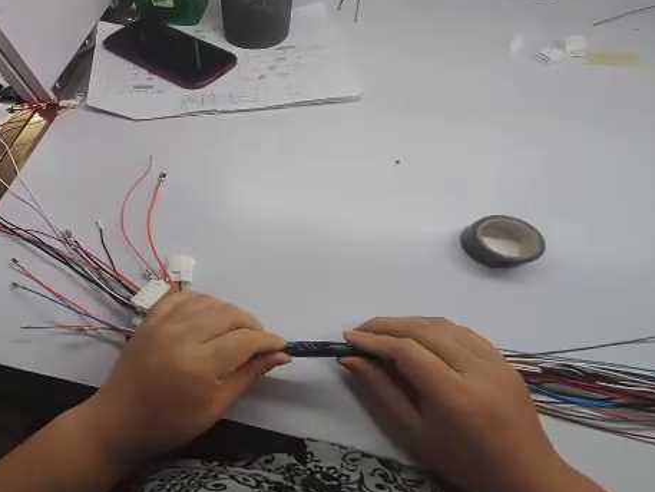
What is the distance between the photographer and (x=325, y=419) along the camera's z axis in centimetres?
36.5

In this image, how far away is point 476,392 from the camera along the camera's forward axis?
312 mm

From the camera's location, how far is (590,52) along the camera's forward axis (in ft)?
1.767

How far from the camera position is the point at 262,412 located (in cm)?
36.7

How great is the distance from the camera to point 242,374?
0.306 meters

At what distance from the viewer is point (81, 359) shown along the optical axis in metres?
0.346

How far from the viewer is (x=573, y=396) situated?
39.5cm

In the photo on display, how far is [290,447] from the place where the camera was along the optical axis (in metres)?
0.342

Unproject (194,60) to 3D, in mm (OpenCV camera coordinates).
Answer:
(-178, -348, 574)

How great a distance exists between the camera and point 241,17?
46.6 centimetres

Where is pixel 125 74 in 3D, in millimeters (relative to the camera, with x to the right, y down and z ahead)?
(-224, -258, 447)
